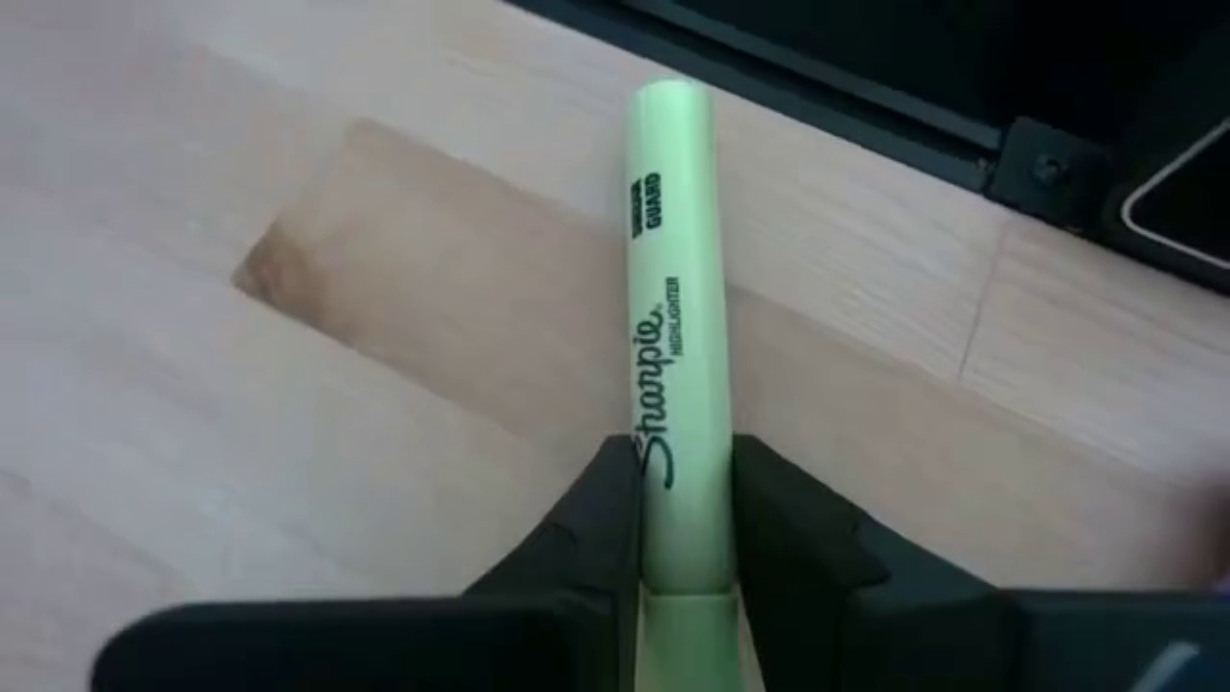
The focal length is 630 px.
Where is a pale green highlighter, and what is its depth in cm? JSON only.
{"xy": [677, 287], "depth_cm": 10.0}
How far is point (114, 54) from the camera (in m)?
0.140
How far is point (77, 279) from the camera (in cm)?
12.3
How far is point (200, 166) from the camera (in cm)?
13.1
